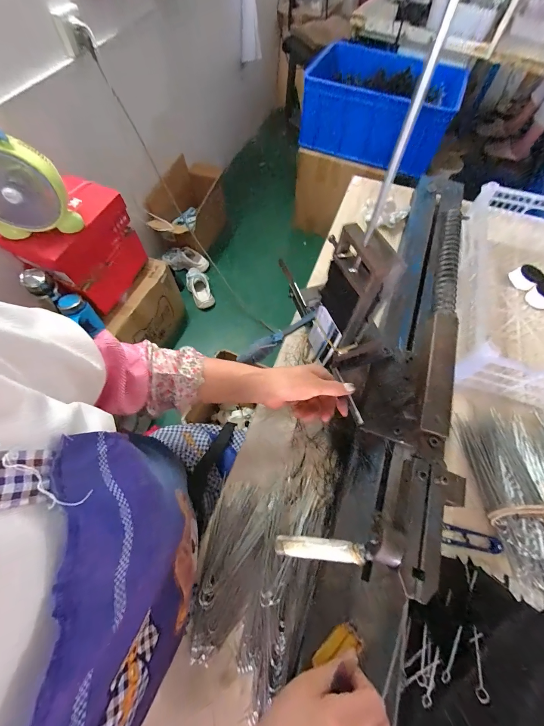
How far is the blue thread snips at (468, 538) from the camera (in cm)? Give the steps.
Edge pixels: (442, 533), (503, 548)
Physical size ≈ 8.8 cm
Size in pixels = √((503 - 442)² + (548 - 533)²) = 63 px
Focal length ≈ 280 px
Depth = focal length × physical size / size in pixels = 280 × 8.8 / 63 = 39.1 cm
